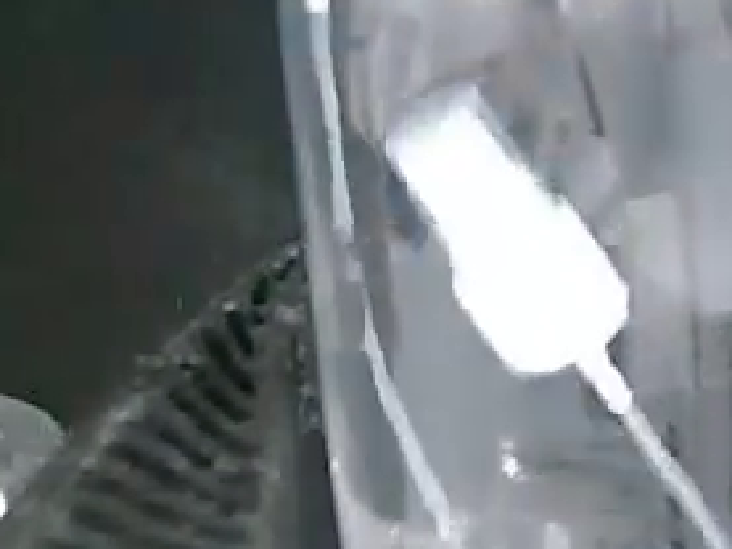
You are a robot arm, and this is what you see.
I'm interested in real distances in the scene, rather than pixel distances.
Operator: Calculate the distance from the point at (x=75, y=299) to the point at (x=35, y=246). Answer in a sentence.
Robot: They're about 1 cm apart.
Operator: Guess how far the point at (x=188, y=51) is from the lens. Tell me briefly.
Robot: Close to 18 cm.
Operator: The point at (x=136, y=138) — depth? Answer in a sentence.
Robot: It's roughly 19 cm from the lens.
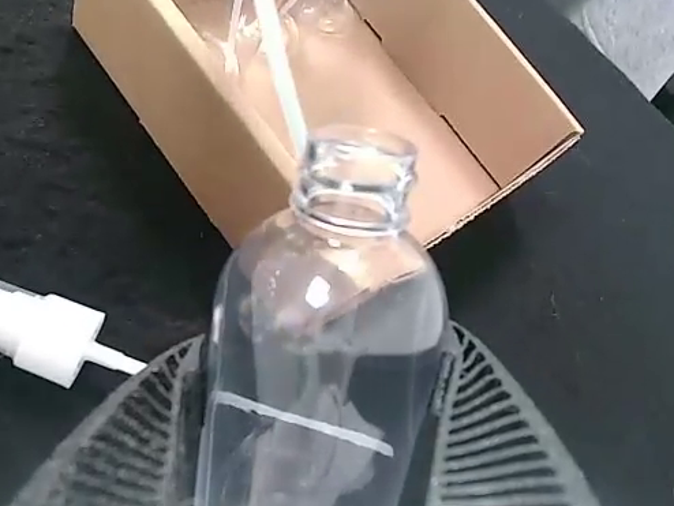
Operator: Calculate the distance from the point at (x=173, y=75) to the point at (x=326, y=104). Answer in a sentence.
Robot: They're about 9 cm apart.
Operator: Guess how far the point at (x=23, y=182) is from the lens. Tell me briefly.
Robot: Close to 20 cm.
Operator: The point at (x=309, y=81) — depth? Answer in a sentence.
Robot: It's roughly 27 cm from the lens.
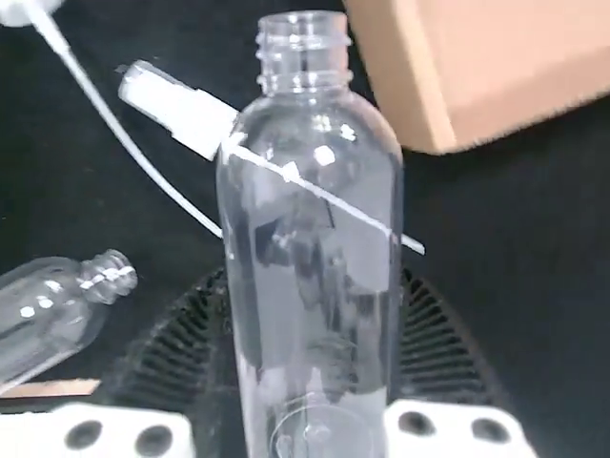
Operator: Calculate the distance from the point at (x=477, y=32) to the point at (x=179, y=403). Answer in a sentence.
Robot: They're about 19 cm apart.
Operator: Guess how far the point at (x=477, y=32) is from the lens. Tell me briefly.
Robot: Close to 19 cm.
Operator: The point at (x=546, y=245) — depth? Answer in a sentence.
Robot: It's roughly 22 cm from the lens.
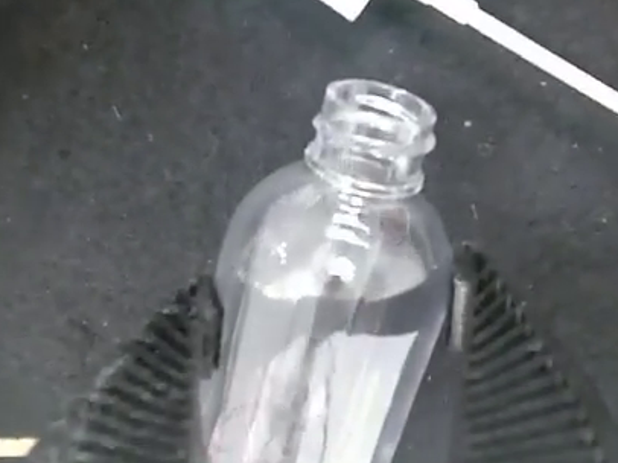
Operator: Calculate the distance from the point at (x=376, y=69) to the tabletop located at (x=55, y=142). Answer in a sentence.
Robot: They're about 7 cm apart.
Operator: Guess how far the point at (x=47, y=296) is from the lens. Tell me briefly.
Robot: Close to 16 cm.
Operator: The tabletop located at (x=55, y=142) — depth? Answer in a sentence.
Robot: It's roughly 15 cm from the lens.
